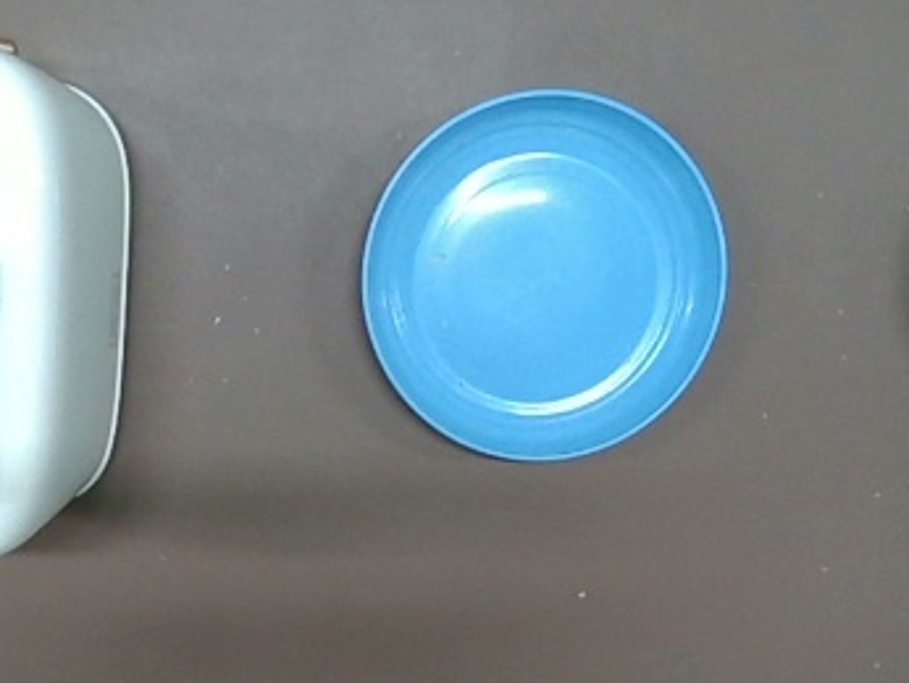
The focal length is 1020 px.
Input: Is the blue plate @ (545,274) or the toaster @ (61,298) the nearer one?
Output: the toaster
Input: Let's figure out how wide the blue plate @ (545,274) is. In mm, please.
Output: 198 millimeters
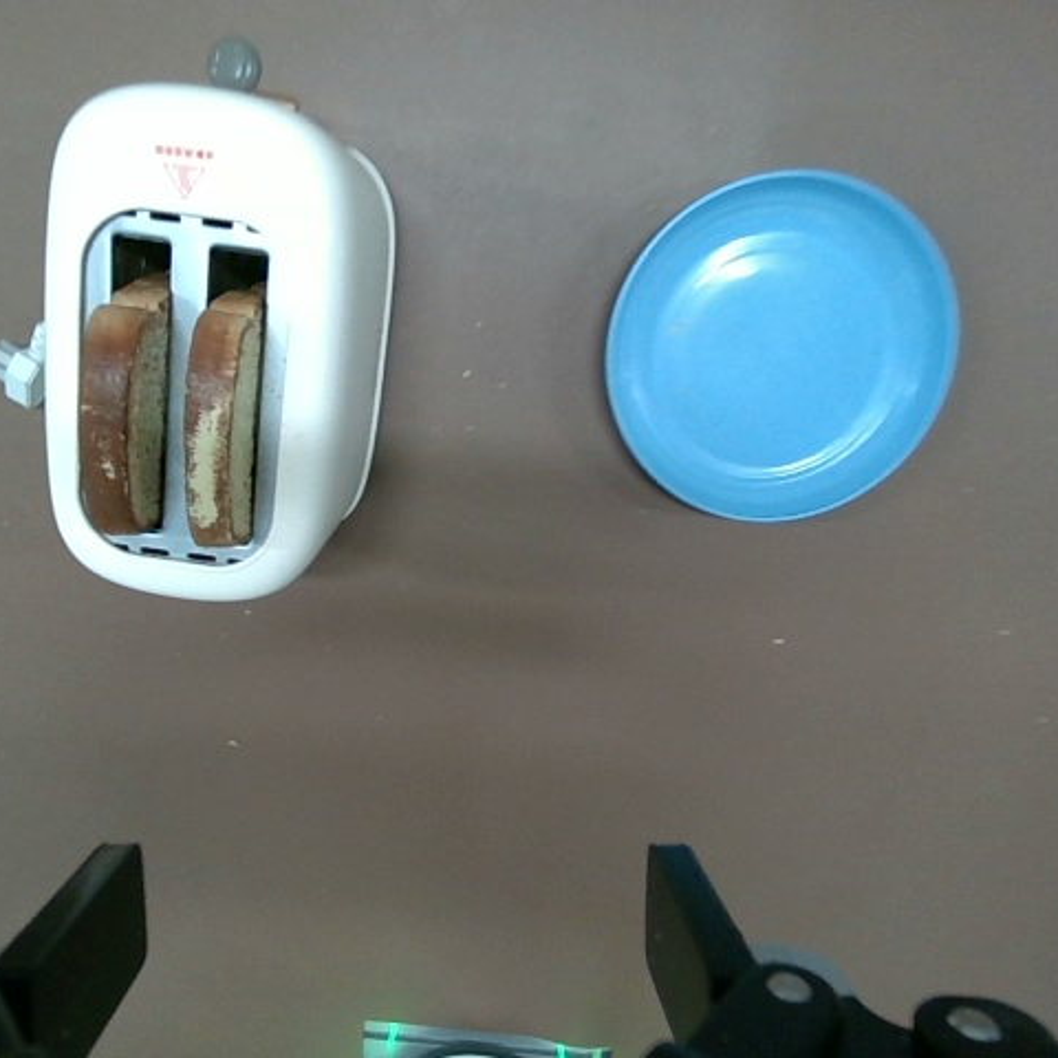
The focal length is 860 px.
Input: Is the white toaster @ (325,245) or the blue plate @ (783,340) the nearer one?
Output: the white toaster
